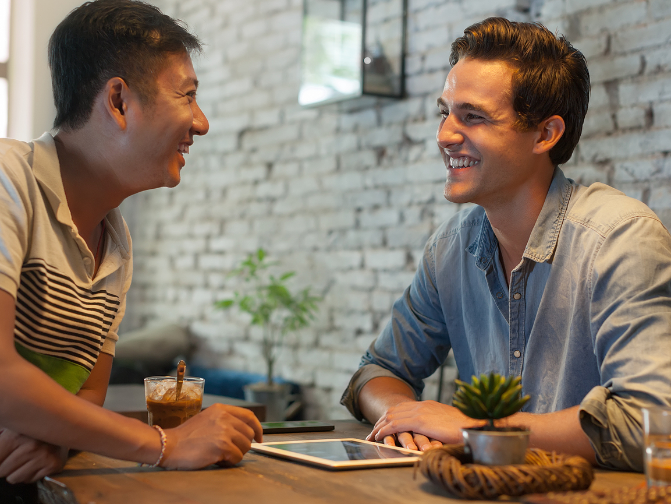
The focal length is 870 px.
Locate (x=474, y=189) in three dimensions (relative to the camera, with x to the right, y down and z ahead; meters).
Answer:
(0.30, -0.13, 1.86)

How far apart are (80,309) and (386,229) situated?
7.56 feet

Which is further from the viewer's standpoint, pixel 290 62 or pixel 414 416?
pixel 290 62

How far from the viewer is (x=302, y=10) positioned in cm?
424

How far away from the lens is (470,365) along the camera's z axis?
6.39ft

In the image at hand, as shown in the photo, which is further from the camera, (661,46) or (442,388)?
(442,388)

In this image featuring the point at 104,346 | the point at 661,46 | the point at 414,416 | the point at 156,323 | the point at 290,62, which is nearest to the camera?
the point at 414,416

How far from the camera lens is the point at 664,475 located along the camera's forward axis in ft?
3.50

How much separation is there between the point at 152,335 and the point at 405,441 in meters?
3.49

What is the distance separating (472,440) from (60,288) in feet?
2.39

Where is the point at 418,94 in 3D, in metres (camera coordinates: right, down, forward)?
(0.33, -0.64, 3.52)

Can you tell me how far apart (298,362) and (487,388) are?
10.2 feet

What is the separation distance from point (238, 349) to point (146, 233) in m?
1.30

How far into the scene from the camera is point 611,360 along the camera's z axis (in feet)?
4.79

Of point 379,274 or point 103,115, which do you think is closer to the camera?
point 103,115

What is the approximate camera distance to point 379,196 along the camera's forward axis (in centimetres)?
373

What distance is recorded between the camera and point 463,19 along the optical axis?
3.29 metres

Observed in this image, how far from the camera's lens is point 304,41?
393 centimetres

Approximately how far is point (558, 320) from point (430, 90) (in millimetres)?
1911

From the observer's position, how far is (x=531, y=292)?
5.78 ft

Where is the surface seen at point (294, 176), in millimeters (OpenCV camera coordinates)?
(-200, -371, 4269)

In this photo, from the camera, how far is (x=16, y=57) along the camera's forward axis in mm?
5608

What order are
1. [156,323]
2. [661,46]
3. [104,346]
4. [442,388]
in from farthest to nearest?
[156,323] → [442,388] → [661,46] → [104,346]
